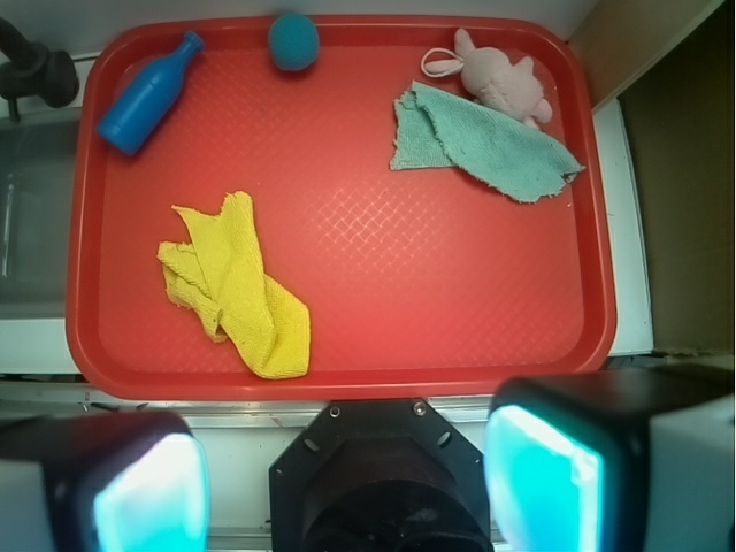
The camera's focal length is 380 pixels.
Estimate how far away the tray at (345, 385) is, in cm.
30.4
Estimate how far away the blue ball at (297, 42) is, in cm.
30.5
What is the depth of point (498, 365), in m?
0.301
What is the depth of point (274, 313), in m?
0.288
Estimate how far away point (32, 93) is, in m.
0.308
